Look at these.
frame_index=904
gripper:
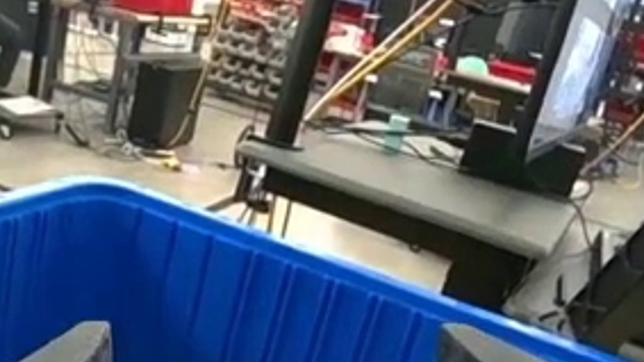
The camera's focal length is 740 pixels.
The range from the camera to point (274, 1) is 468.6cm.
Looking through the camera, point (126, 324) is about 56.2cm away.
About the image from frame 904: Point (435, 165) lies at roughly 120.6cm from the camera.
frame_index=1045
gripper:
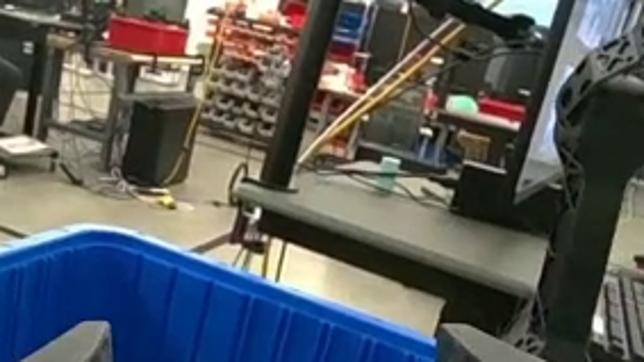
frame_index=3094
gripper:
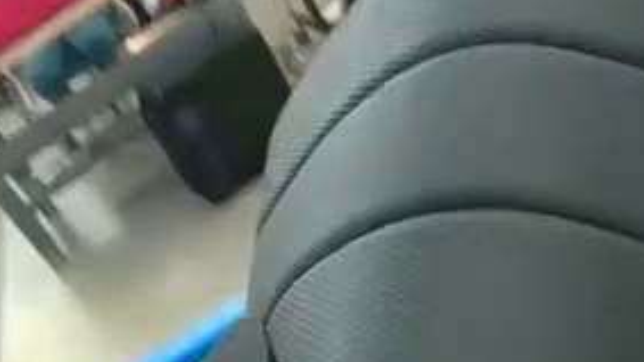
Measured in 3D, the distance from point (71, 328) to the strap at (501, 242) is 272.5cm.
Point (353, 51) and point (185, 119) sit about 265.8cm from each other.
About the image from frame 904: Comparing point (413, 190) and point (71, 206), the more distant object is point (413, 190).
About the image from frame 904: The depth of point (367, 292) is 50.6cm.
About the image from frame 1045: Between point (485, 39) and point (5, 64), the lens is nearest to point (485, 39).
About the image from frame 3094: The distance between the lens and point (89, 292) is 274.6cm.
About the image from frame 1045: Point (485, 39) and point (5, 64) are 334.3cm apart.
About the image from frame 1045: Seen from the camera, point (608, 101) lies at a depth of 64.5cm.
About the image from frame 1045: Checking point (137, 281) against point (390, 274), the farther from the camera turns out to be point (390, 274).
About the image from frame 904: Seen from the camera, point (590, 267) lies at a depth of 111.5cm.
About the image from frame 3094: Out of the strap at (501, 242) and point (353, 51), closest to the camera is the strap at (501, 242).
